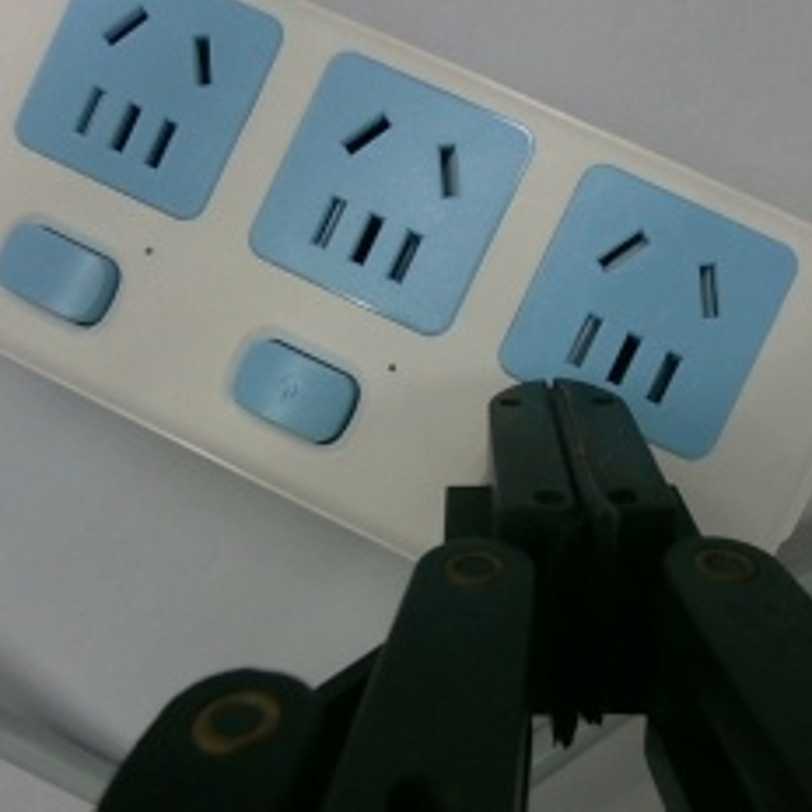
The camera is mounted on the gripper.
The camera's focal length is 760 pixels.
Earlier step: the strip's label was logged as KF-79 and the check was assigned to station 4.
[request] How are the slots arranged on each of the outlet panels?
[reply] Two slanted slots above three parallel ones
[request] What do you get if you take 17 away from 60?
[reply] 43
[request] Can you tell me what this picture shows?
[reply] A dark robot gripper is positioned over a white power strip with blue outlets and switches, lying on a grey surface.
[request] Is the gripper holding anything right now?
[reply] No, its jaws are closed and empty.
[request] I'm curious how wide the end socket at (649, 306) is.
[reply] Close to 1.3 inches.
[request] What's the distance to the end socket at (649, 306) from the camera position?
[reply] Depth: 4.3 inches.
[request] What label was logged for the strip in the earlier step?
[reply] The strip's label was logged as KF-79.
